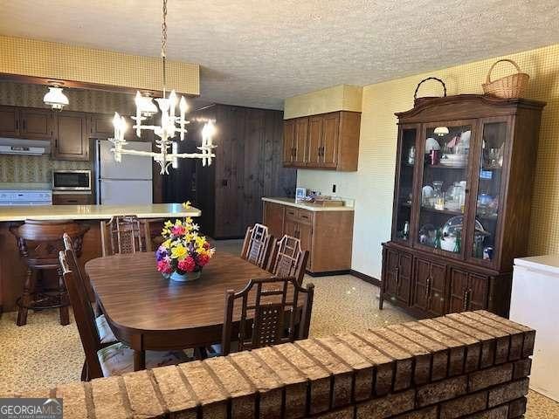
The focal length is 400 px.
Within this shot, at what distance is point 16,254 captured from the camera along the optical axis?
12.3ft

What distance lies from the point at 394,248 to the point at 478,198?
1.02 meters

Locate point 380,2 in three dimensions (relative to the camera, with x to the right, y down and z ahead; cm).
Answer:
(63, -129, 250)

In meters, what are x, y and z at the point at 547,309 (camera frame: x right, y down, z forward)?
(1.76, 0.66, 2.64)

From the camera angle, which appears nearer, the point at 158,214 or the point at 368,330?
the point at 368,330

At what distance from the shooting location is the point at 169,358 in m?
2.11

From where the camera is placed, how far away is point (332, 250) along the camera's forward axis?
5.36 m

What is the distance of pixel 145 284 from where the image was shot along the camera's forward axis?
2.43 metres

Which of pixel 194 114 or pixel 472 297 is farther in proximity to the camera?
pixel 194 114

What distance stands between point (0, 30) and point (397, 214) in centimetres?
397

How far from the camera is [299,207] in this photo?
5.52 meters

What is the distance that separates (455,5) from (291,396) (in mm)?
2579

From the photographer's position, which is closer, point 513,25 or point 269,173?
point 513,25

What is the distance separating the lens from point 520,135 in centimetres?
306

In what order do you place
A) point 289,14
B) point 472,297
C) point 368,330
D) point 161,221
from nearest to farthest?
point 368,330 → point 289,14 → point 472,297 → point 161,221

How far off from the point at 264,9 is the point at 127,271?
1.97 meters

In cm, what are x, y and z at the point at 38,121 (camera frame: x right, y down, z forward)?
(-358, -131, 599)

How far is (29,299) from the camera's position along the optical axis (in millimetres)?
3482

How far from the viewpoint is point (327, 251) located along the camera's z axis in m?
5.33

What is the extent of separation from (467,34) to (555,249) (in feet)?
6.06

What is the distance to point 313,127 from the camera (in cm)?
572

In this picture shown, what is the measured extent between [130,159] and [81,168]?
825 millimetres

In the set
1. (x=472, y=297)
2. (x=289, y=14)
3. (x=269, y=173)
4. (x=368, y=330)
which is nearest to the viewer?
(x=368, y=330)
